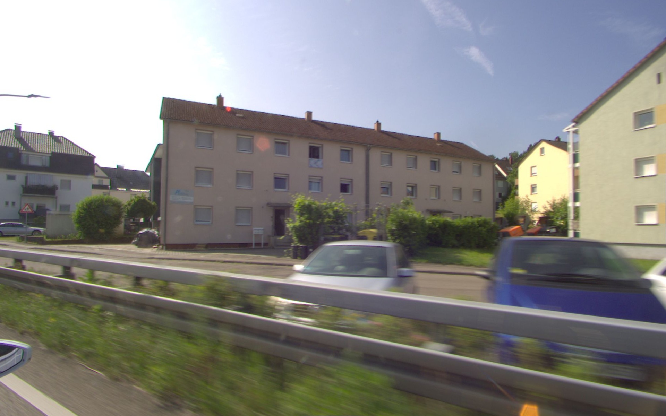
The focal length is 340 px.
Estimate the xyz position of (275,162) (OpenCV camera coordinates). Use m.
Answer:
(-4.48, -3.90, 26.58)

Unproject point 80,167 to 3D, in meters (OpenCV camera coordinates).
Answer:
(-34.99, -6.21, 47.12)

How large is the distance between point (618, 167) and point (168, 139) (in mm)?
28550

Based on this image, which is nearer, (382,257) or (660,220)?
(382,257)

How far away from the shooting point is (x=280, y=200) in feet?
87.4

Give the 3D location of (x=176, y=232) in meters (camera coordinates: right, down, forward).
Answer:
(-10.85, 1.20, 23.47)

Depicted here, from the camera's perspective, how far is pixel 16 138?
45.0 meters

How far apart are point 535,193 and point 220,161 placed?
4993cm

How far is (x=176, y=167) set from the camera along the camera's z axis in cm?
2355

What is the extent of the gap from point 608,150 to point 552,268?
2062cm

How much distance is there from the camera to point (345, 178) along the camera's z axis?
95.6ft

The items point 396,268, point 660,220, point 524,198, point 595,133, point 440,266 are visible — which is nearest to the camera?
point 396,268

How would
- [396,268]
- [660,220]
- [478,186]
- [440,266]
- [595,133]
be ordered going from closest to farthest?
1. [396,268]
2. [440,266]
3. [660,220]
4. [595,133]
5. [478,186]

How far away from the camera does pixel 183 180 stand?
77.9ft

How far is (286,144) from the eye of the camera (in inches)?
1078

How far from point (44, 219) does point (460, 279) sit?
4485 centimetres

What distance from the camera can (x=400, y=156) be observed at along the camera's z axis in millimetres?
31648

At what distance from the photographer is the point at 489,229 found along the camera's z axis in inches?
965

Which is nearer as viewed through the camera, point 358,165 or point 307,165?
point 307,165

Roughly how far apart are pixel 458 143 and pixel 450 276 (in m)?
31.6

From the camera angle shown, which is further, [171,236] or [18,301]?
[171,236]

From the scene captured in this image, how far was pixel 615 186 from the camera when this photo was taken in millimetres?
20345

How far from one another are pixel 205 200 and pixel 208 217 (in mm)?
1248
